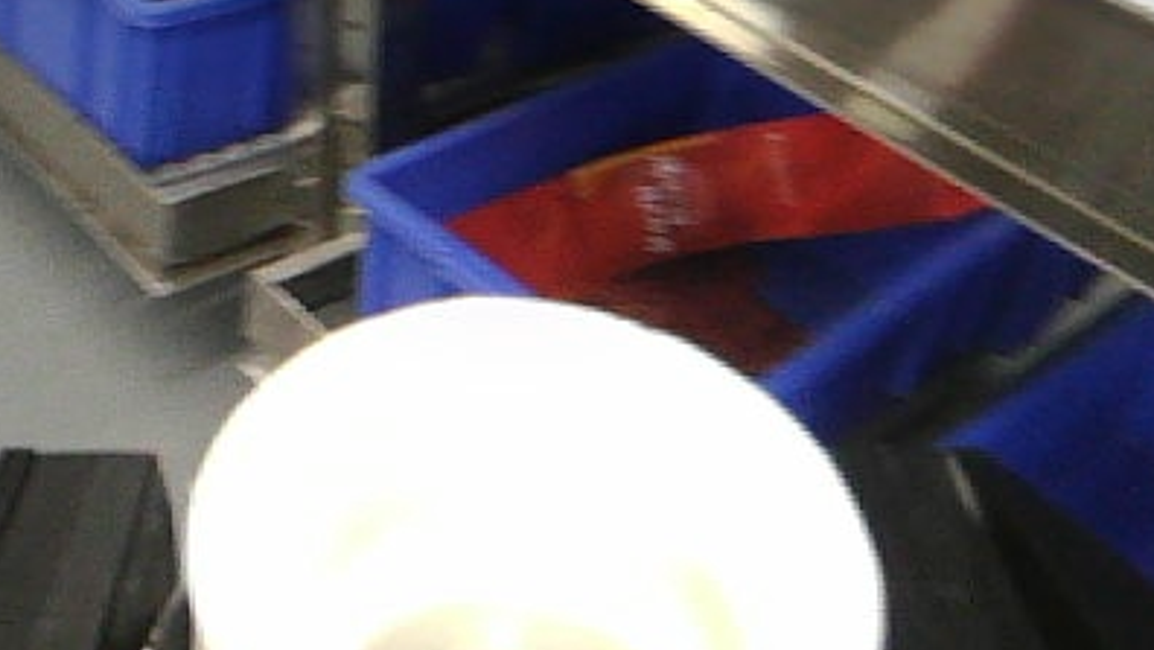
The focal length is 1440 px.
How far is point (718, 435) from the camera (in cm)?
10.5
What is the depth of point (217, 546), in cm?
9.1
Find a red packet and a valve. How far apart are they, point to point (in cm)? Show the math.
Red packet: at (721, 208), depth ≈ 127.4 cm
Valve: at (537, 598), depth ≈ 10.4 cm
Gap in the image plane ≈ 20.4 cm
Depth gap = 127.4 - 10.4 = 117.0 cm
Total distance = sqrt(gap in the image plane^2 + depth gap^2) = sqrt(20.4^2 + 117.0^2) = 118.8 cm
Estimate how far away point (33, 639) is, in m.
0.092
